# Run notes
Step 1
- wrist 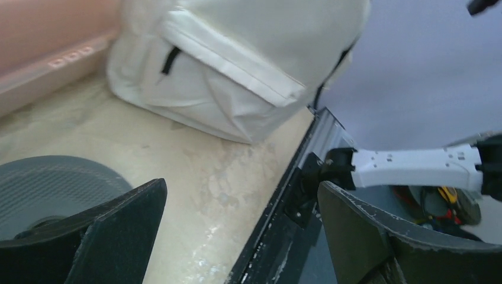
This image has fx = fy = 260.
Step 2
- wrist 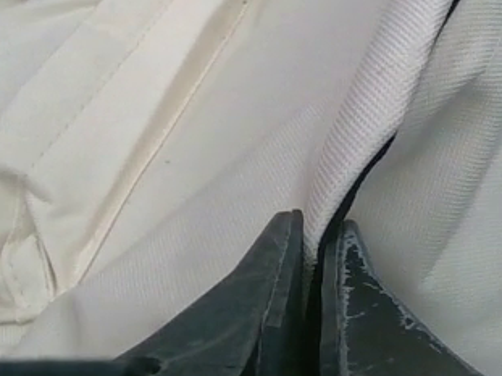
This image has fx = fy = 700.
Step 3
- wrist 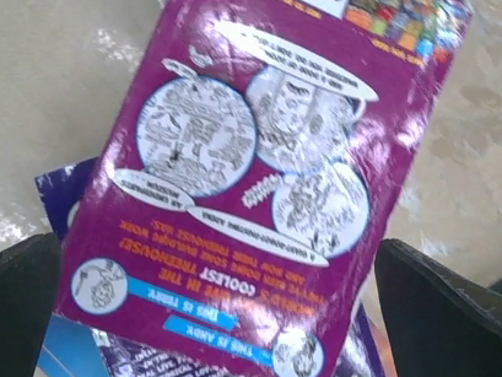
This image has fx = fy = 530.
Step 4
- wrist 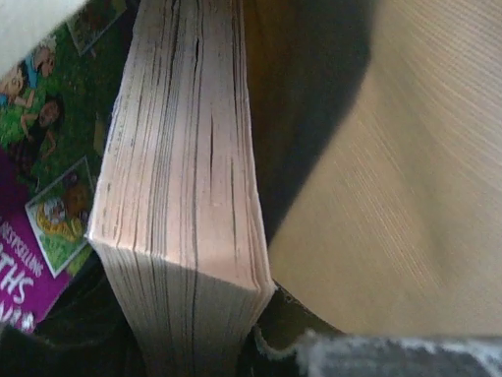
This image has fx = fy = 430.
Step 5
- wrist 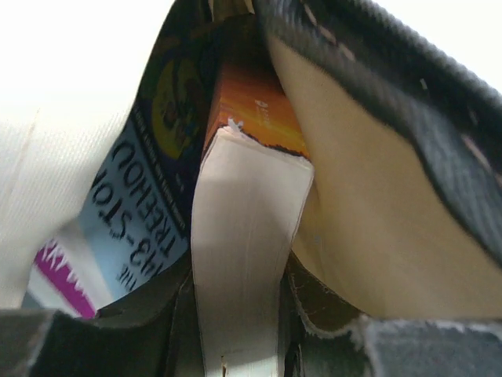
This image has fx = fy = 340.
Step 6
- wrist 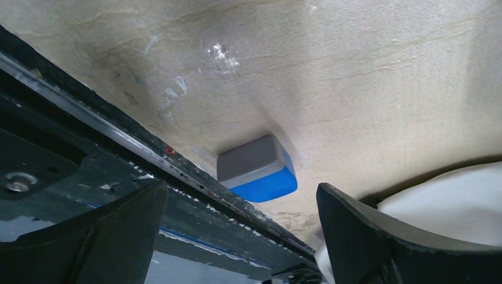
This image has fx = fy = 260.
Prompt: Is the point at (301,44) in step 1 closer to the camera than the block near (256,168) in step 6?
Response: no

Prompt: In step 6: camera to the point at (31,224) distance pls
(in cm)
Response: around 21.3 cm

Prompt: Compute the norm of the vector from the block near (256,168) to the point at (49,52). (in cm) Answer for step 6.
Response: around 11.4 cm

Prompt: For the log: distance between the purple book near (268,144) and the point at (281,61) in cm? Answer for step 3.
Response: around 3.7 cm

